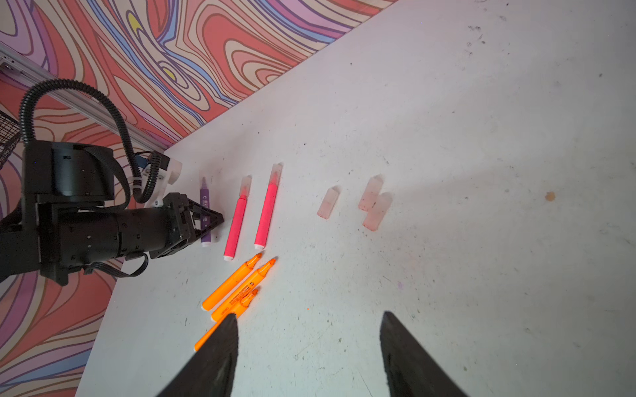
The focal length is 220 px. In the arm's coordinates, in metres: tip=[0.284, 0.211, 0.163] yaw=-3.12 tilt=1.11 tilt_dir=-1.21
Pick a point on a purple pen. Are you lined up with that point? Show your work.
Purple pen: pixel (204, 224)
Where the gripper would land if lowered vertically: (392, 332)
Gap right in the image ≈ -0.268 m
Gap up in the image ≈ 0.152 m
Image right, in the arm's axes = (cos(yaw), sin(yaw)) = (cos(-3.12), sin(-3.12)) = (-1.000, -0.022)
Image up, in the arm's axes = (-sin(yaw), cos(yaw)) = (0.022, -1.000)
Move = gap right × image right + gap up × image up = -0.268 × (-1.000, -0.022) + 0.152 × (0.022, -1.000) = (0.271, -0.146) m
New position = tip + move = (0.284, 0.211) + (0.271, -0.146) = (0.555, 0.065) m
Distance to move = √(0.271² + (-0.146)²) = 0.308 m
Lined up (within 0.02 m)? 0.308 ≥ 0.02, so no
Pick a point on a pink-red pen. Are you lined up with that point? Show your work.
Pink-red pen: pixel (272, 189)
Where the gripper would land if lowered vertically: (392, 332)
Gap right in the image ≈ -0.145 m
Gap up in the image ≈ 0.188 m
Image right, in the arm's axes = (cos(yaw), sin(yaw)) = (cos(-3.12), sin(-3.12)) = (-1.000, -0.022)
Image up, in the arm's axes = (-sin(yaw), cos(yaw)) = (0.022, -1.000)
Move = gap right × image right + gap up × image up = -0.145 × (-1.000, -0.022) + 0.188 × (0.022, -1.000) = (0.149, -0.185) m
New position = tip + move = (0.284, 0.211) + (0.149, -0.185) = (0.433, 0.026) m
Distance to move = √(0.149² + (-0.185)²) = 0.238 m
Lined up (within 0.02 m)? 0.238 ≥ 0.02, so no
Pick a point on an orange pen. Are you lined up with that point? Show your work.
Orange pen: pixel (235, 279)
Where the gripper would land if lowered vertically: (392, 332)
Gap right in the image ≈ -0.205 m
Gap up in the image ≈ 0.066 m
Image right, in the arm's axes = (cos(yaw), sin(yaw)) = (cos(-3.12), sin(-3.12)) = (-1.000, -0.022)
Image up, in the arm's axes = (-sin(yaw), cos(yaw)) = (0.022, -1.000)
Move = gap right × image right + gap up × image up = -0.205 × (-1.000, -0.022) + 0.066 × (0.022, -1.000) = (0.206, -0.061) m
New position = tip + move = (0.284, 0.211) + (0.206, -0.061) = (0.490, 0.150) m
Distance to move = √(0.206² + (-0.061)²) = 0.215 m
Lined up (within 0.02 m)? 0.215 ≥ 0.02, so no
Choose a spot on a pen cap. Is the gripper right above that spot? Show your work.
Pen cap: pixel (277, 168)
Where the gripper would land if lowered vertically: (392, 332)
Gap right in the image ≈ -0.141 m
Gap up in the image ≈ 0.226 m
Image right, in the arm's axes = (cos(yaw), sin(yaw)) = (cos(-3.12), sin(-3.12)) = (-1.000, -0.022)
Image up, in the arm's axes = (-sin(yaw), cos(yaw)) = (0.022, -1.000)
Move = gap right × image right + gap up × image up = -0.141 × (-1.000, -0.022) + 0.226 × (0.022, -1.000) = (0.146, -0.223) m
New position = tip + move = (0.284, 0.211) + (0.146, -0.223) = (0.430, -0.012) m
Distance to move = √(0.146² + (-0.223)²) = 0.267 m
Lined up (within 0.02 m)? 0.267 ≥ 0.02, so no
